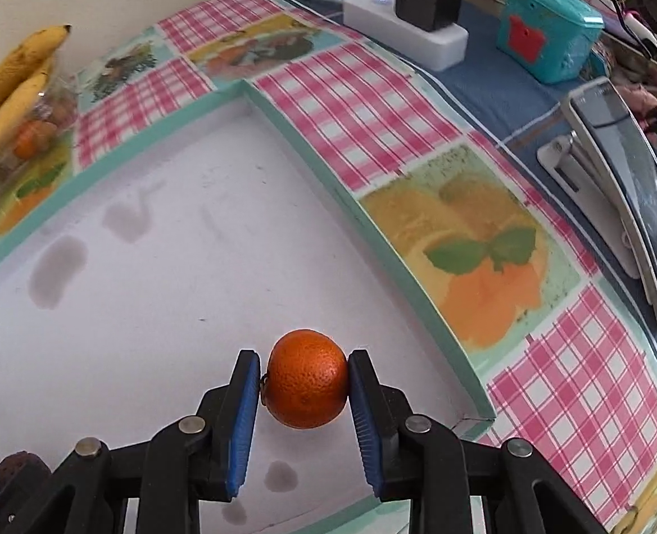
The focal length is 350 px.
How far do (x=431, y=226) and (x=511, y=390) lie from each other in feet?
0.315

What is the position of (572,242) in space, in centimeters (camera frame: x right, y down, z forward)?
(15.0, -1.5, 17.2)

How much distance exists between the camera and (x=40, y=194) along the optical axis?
0.208 metres

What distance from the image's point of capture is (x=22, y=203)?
0.208 metres

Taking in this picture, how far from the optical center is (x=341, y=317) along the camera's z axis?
161 millimetres

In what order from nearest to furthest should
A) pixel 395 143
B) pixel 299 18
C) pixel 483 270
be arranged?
pixel 483 270, pixel 395 143, pixel 299 18

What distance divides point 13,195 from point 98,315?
19.4 cm

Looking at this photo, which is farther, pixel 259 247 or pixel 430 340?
pixel 259 247

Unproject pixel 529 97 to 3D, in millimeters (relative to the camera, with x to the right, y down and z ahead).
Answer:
(166, -136, 221)

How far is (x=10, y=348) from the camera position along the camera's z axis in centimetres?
15.8

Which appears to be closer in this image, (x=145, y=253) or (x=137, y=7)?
(x=145, y=253)

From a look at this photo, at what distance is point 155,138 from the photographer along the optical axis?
0.188 metres

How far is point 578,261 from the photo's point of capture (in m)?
0.167

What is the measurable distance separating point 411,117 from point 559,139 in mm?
106

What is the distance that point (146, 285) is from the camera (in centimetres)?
17.1

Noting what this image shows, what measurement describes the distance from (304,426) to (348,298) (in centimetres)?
6.8

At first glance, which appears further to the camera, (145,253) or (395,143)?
(395,143)

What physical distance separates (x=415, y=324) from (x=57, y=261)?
0.227 m

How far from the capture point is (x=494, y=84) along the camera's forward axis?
22.6 cm

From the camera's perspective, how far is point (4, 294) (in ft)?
0.573

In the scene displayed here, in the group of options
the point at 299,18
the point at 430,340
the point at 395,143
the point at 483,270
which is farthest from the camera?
the point at 299,18

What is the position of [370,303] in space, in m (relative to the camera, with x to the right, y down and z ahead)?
(0.020, 0.017, 0.162)

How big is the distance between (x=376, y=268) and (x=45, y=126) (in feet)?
1.030
